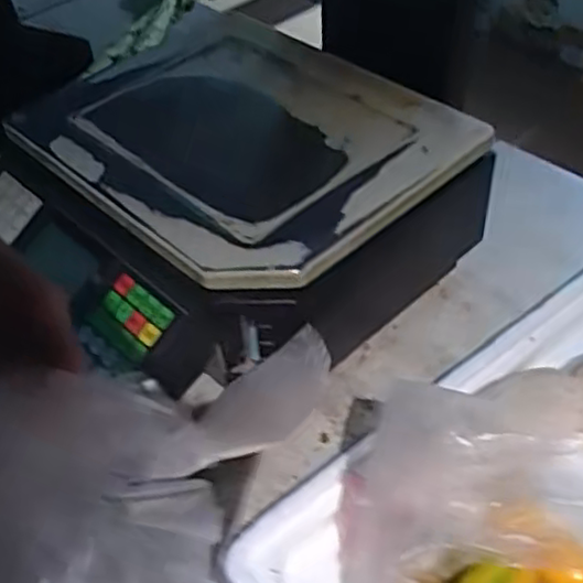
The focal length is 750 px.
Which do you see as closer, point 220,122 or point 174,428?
point 174,428

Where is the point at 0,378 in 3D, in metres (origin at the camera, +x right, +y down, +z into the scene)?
(-0.143, 0.043, 0.364)

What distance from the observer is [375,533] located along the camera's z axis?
19.63 inches

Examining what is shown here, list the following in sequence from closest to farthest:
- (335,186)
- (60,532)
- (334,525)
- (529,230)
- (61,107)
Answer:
(60,532) < (334,525) < (335,186) < (61,107) < (529,230)

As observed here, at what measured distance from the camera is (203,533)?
0.394 meters

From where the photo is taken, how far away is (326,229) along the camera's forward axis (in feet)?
1.886

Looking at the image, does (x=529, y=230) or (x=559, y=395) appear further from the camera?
(x=529, y=230)

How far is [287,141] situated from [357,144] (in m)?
0.062

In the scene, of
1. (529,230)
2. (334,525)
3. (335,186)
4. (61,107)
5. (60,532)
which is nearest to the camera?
(60,532)

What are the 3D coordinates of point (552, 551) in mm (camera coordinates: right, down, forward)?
(165, 165, 480)

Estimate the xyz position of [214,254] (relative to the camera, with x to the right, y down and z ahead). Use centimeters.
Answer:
(-5.7, -2.8, 55.7)

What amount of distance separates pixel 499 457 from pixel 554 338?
0.194m

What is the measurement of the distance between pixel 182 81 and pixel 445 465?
1.388 ft

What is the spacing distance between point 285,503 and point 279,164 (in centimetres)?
27.7

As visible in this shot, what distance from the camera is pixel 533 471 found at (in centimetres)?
48.0

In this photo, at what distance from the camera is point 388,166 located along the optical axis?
0.617 metres

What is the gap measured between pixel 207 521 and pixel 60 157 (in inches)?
14.61

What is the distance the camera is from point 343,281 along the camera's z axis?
1.963ft

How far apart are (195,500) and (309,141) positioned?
1.199 feet

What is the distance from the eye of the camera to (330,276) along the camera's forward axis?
56.8 centimetres

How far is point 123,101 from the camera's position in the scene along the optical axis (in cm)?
68.0

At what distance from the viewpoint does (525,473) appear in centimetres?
48.3

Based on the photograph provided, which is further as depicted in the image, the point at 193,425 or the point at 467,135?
the point at 467,135
